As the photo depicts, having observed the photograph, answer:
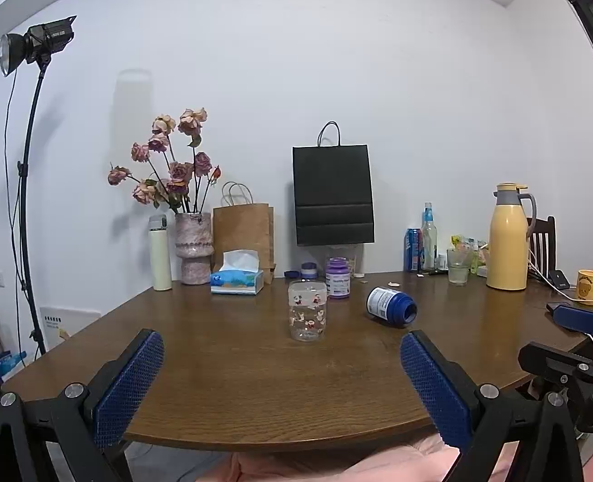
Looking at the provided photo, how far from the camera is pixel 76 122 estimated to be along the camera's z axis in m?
0.872

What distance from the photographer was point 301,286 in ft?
1.526

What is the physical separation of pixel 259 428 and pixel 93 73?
146.1 centimetres

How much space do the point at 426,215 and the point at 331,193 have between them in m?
0.422

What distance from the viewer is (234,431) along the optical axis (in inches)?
8.79

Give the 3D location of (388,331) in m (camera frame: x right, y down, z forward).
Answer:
(0.167, 0.161, 0.469)

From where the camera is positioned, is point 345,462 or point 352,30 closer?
point 345,462

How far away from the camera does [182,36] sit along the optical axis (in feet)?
2.955

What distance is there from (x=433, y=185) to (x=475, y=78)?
713 mm

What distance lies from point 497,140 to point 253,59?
119.3 centimetres

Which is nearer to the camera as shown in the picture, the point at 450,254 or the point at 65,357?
the point at 65,357

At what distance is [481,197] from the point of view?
3.498 feet

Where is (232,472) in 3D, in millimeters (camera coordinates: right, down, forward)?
(-75, 285, 252)

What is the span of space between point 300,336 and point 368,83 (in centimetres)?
100.9

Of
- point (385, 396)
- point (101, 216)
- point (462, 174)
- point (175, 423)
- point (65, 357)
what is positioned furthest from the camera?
point (462, 174)

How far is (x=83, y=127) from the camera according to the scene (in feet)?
2.886

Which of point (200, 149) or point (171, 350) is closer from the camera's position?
point (171, 350)

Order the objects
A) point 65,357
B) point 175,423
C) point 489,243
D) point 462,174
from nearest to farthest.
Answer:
1. point 175,423
2. point 65,357
3. point 489,243
4. point 462,174

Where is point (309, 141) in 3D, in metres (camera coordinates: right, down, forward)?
(0.049, -0.364, 0.983)

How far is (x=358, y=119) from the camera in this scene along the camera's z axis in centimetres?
99.5

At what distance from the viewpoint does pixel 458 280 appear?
0.758 meters

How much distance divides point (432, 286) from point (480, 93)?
1064 mm

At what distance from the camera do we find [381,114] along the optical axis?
100.2cm
